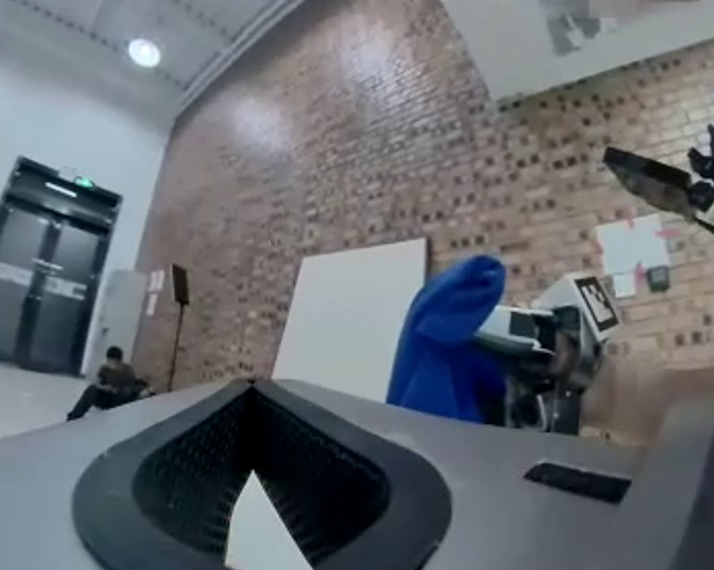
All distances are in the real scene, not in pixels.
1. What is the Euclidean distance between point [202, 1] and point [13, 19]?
3.63m
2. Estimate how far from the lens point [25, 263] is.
2.90m
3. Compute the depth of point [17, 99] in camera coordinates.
2.36m
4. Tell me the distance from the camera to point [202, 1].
3.20m
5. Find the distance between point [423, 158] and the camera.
1.89m
